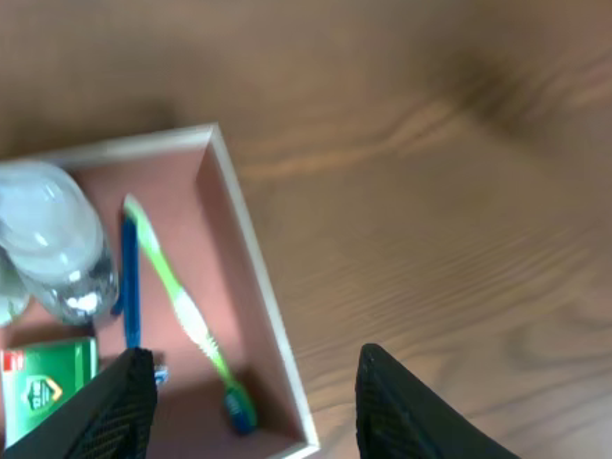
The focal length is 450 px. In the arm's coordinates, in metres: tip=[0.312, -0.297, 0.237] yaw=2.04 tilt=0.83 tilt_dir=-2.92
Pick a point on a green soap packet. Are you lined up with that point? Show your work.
Green soap packet: at (47, 369)
Going straight down, the gripper lands at: (150, 368)
Offset right in the image ~ -0.063 m
Offset up in the image ~ -0.002 m
Image right, in the arm's axes = (cos(yaw), sin(yaw)) = (cos(2.04), sin(2.04)) = (-0.452, 0.892)
Image up, in the arm's axes = (-sin(yaw), cos(yaw)) = (-0.892, -0.452)
Move = offset right * image right + offset up * image up = -0.063 * (-0.452, 0.892) + (-0.002) * (-0.892, -0.452) = (0.030, -0.055) m
Target = tip + move = (0.312, -0.297) + (0.030, -0.055) = (0.342, -0.352) m
Distance to move = sqrt(0.030**2 + (-0.055)**2) = 0.063 m
Lined up (within 0.02 m)? 0.063 >= 0.02, so no
